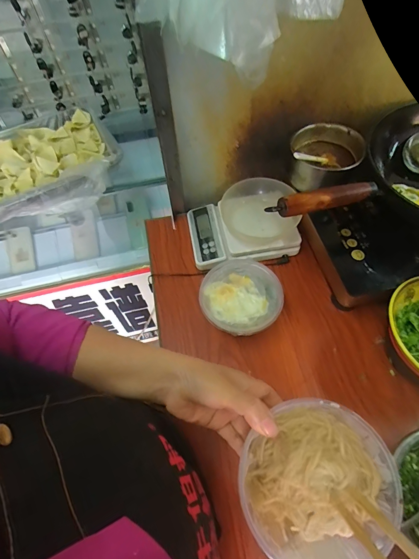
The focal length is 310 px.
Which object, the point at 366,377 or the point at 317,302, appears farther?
the point at 317,302

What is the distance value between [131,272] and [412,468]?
0.828m

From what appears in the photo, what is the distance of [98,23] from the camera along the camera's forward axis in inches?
29.29

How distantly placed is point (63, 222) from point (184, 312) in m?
0.661

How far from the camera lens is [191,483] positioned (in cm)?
26.7

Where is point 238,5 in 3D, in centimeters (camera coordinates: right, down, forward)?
(2.9, -27.5, 31.4)

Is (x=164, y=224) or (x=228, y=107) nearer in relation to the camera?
(x=228, y=107)

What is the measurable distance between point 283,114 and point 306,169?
108mm

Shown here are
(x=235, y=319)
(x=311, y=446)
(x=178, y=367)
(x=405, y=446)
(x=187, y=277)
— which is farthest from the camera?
(x=187, y=277)

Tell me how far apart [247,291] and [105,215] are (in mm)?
698

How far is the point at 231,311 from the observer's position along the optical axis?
530 millimetres

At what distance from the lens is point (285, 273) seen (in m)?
0.666

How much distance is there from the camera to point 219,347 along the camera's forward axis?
0.575 m

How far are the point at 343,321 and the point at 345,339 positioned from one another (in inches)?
1.35

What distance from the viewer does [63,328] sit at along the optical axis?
348mm

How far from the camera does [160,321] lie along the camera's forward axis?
599mm

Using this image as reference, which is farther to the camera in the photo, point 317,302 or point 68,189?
point 68,189

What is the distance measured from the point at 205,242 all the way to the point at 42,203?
15.17 inches

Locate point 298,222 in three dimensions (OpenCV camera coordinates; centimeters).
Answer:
(17.4, -11.1, 61.2)

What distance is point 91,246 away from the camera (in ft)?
3.647

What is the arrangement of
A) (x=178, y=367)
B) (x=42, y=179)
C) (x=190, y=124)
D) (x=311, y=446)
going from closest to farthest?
(x=311, y=446) < (x=178, y=367) < (x=190, y=124) < (x=42, y=179)

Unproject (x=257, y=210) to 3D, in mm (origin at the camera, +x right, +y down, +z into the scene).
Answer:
(103, -148, 678)

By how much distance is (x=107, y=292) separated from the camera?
106.8 centimetres
